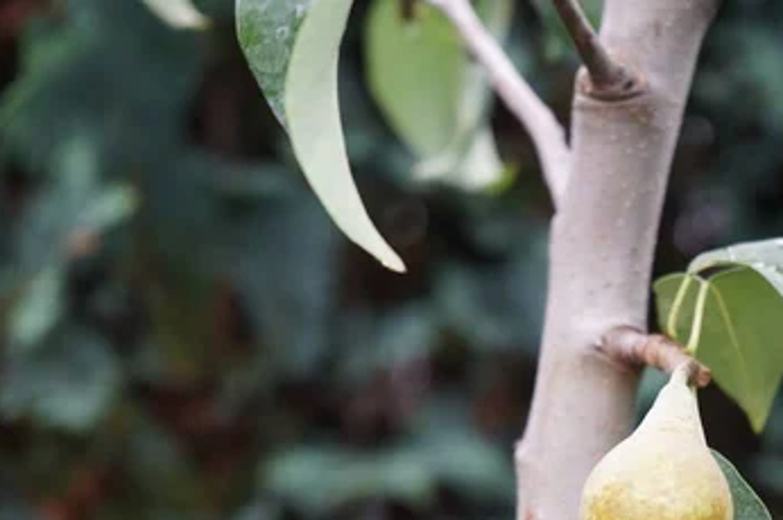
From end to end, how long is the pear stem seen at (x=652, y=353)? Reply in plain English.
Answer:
It's about 0.036 metres long.
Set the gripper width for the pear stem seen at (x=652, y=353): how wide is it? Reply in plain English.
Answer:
My estimate is 0.010 metres.
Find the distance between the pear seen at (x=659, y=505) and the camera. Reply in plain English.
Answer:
It's 0.582 metres away.
